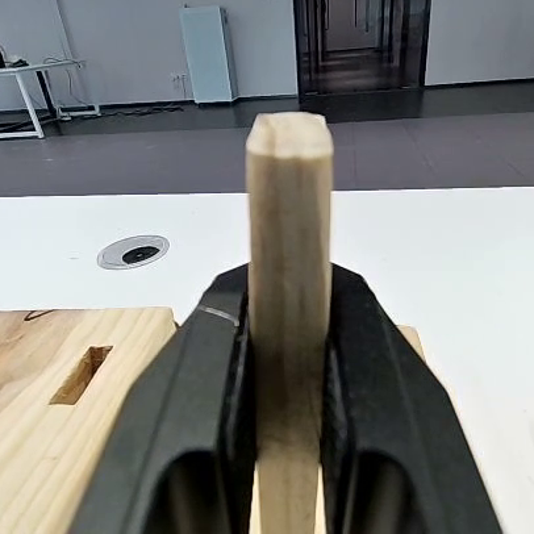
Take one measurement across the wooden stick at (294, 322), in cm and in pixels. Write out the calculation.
Real span ≈ 1.4 cm
Edges: (249, 322), (329, 322)
Span in the image = 329 − 249 = 80 px
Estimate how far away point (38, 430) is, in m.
0.145
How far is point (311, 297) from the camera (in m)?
0.065
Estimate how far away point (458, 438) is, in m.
0.055
